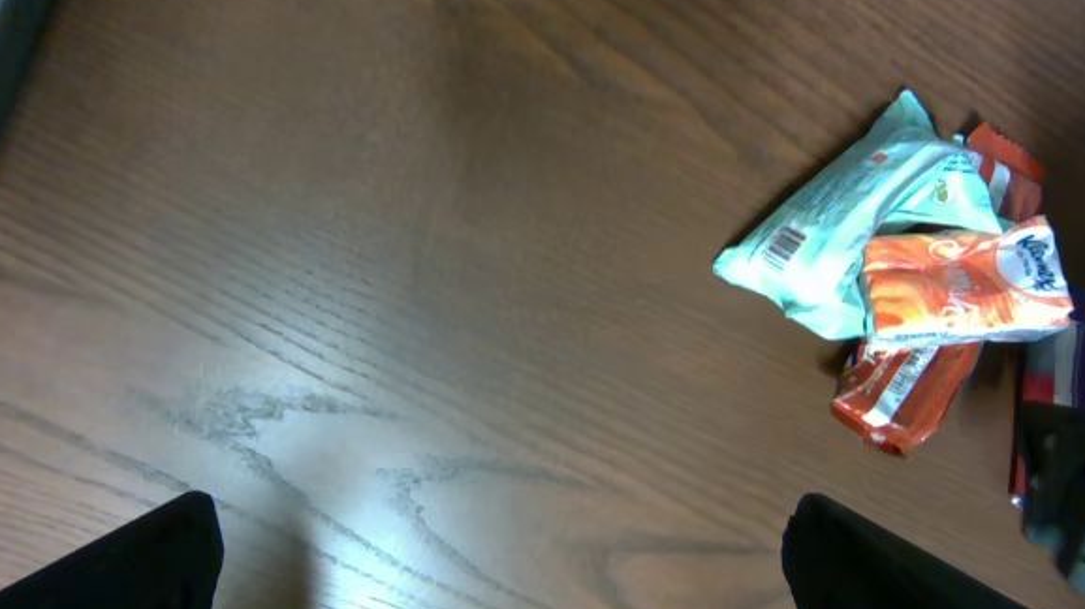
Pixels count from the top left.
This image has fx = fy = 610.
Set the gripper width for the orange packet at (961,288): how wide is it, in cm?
4.8 centimetres.
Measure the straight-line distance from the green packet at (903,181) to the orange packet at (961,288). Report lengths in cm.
5.3 centimetres.
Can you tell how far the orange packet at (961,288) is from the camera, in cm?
26.2 centimetres.
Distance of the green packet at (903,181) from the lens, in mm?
263 millimetres.
